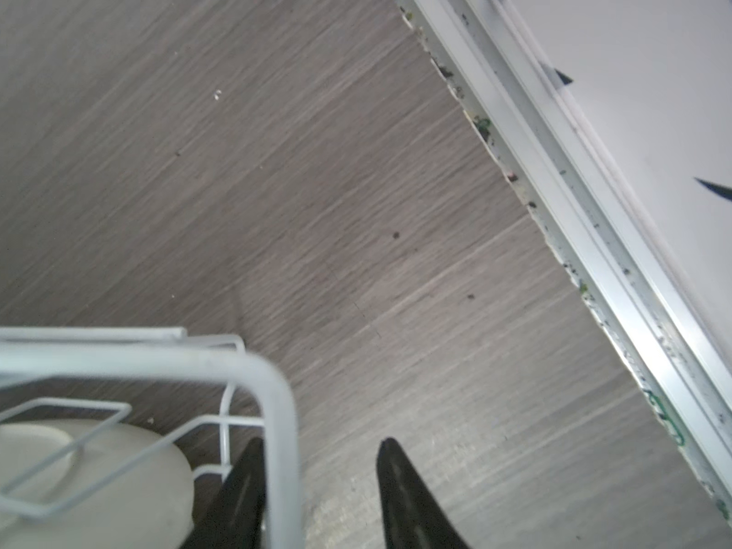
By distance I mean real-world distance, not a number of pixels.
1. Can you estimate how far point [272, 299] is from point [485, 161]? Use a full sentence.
From point [485, 161] to point [272, 299] it is 12.8 cm.
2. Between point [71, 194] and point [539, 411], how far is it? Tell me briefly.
Straight-line distance, point [539, 411] to point [71, 194]: 28.0 cm.
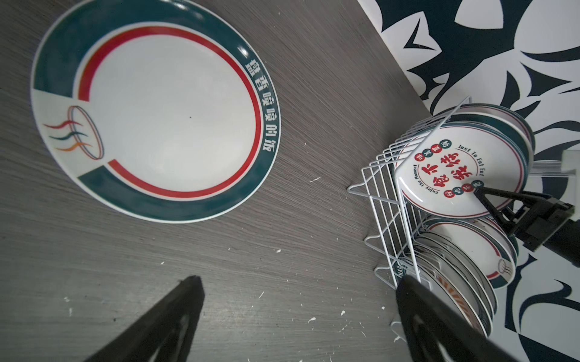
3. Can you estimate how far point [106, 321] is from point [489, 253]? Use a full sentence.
From point [489, 253] to point [106, 321] it is 62.0 cm.
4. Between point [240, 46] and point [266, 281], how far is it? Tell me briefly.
Straight-line distance, point [266, 281] to point [240, 46]: 27.4 cm.
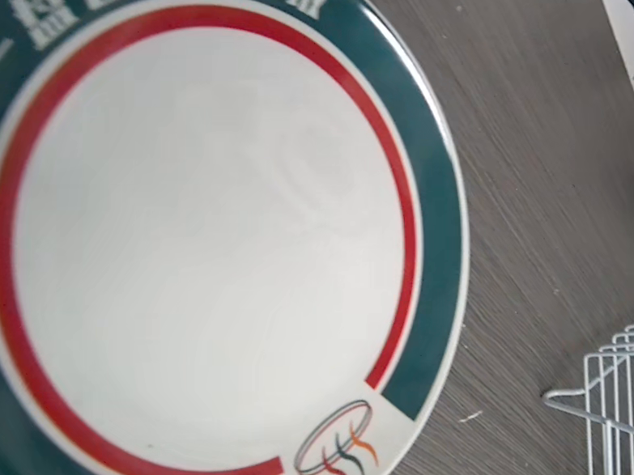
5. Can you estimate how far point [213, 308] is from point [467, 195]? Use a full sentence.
From point [467, 195] to point [213, 308] it is 18.1 cm.
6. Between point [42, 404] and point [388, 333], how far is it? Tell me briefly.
Straight-line distance, point [388, 333] to point [42, 404]: 13.0 cm.
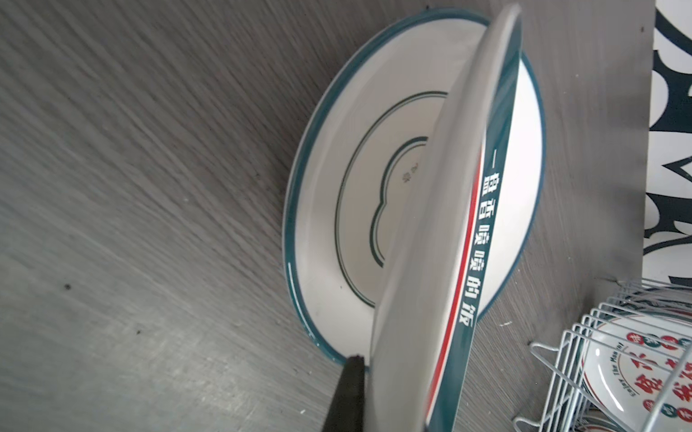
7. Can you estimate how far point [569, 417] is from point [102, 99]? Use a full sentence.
From point [102, 99] to point [569, 417] it is 58.6 cm.
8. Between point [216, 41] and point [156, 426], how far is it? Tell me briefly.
Straight-line distance, point [156, 426] to point [216, 41]: 15.8 cm.
